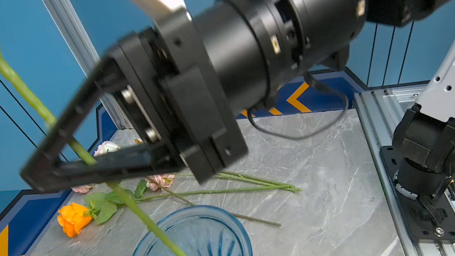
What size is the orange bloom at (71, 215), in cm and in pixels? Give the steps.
Real span ≈ 5.7 cm
Edge pixels: (63, 207), (83, 227)
Span in the image = √((83 − 63)² + (227 − 207)²) = 28 px
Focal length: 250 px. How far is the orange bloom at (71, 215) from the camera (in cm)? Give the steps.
Depth = focal length × real span / span in the image = 250 × 5.7 / 28 = 50.9 cm
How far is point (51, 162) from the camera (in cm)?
12.7
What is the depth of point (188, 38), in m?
0.095
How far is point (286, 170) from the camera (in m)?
0.535
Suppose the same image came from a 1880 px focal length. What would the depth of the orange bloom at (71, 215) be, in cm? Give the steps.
Depth = focal length × real span / span in the image = 1880 × 5.7 / 28 = 382.7 cm
